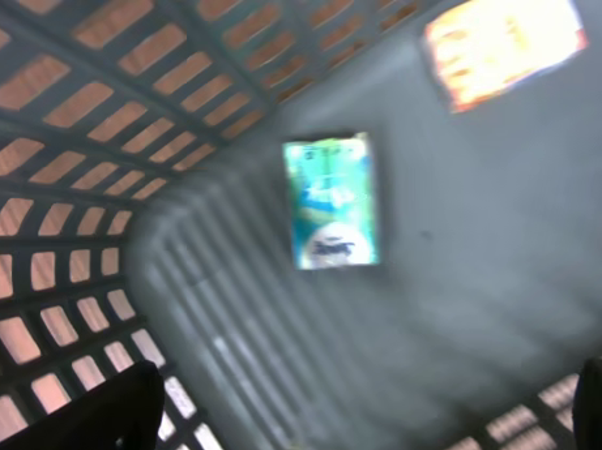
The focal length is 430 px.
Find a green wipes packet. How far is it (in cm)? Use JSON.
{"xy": [329, 163], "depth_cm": 24.2}
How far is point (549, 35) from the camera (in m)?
0.233
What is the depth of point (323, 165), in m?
0.242
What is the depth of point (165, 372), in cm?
8.5
